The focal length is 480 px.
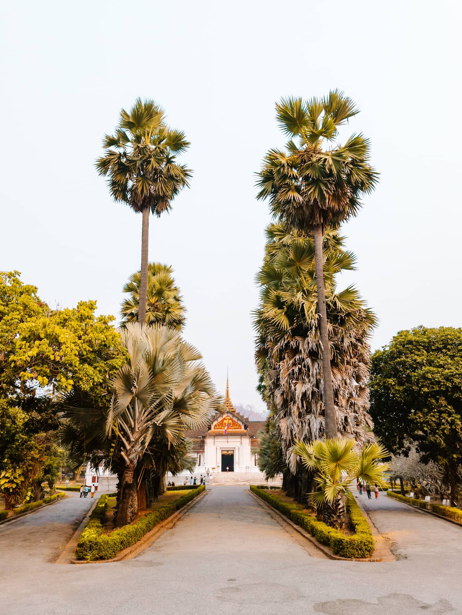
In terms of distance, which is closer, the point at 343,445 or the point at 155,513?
the point at 343,445

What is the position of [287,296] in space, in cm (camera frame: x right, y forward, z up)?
(204, 1745, 39)

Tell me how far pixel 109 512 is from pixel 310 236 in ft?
46.3

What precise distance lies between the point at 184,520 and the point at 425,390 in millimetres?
10938

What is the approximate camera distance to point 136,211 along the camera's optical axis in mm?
19634

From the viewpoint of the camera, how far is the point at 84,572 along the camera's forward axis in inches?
366

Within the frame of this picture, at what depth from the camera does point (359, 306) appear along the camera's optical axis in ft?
56.3

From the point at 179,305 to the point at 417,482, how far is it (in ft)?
69.5

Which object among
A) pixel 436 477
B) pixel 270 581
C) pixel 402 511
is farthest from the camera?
pixel 436 477

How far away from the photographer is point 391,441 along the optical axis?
21.5 metres

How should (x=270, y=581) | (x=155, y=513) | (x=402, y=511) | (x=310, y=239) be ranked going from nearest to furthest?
(x=270, y=581), (x=155, y=513), (x=310, y=239), (x=402, y=511)

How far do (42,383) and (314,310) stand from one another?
9.18 m

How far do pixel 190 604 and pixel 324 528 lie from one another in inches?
279

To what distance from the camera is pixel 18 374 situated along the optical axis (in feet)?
41.8

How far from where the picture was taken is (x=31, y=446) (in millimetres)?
17885

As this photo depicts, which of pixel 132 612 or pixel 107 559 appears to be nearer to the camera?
pixel 132 612

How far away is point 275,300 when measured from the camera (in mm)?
17986

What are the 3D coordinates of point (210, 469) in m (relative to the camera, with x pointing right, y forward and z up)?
(-2.45, 57.95, -19.38)

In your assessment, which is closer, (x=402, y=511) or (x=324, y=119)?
(x=324, y=119)

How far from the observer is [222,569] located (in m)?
9.41

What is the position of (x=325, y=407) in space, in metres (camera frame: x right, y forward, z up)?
(2.93, 14.89, -3.07)

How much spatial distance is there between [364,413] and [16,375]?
11.5 metres

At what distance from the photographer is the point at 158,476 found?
2514 centimetres
